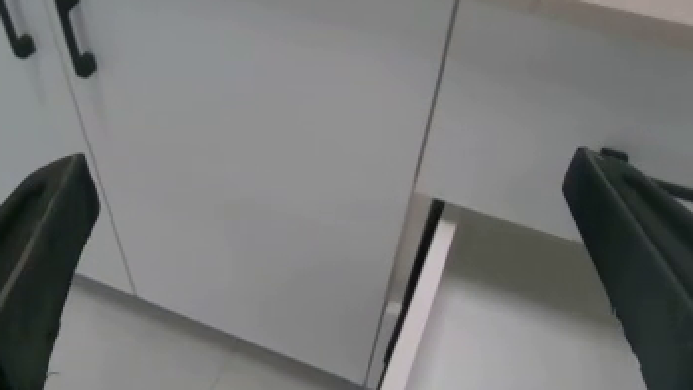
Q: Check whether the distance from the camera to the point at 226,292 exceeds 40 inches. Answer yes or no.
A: no
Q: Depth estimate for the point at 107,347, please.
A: Approximately 39 inches.
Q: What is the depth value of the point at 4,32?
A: Around 25 inches.
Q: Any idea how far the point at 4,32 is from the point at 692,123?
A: 24 inches or so.
